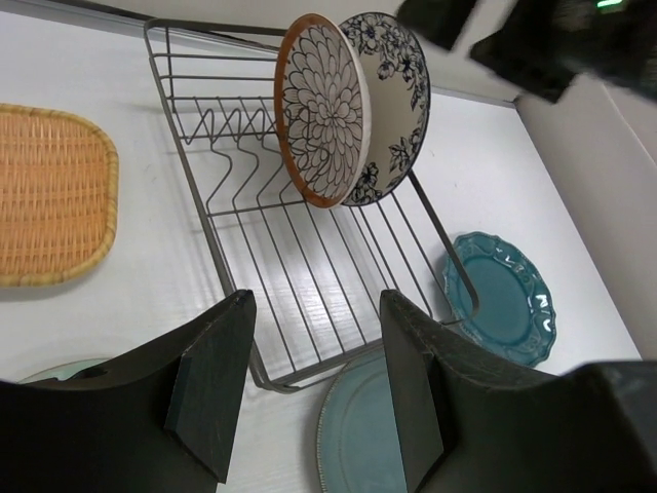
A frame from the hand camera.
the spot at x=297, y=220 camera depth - 51 centimetres
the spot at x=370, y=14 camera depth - 43 centimetres
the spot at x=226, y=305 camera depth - 12 centimetres
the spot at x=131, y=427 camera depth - 6 centimetres
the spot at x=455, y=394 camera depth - 6 centimetres
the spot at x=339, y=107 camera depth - 43 centimetres
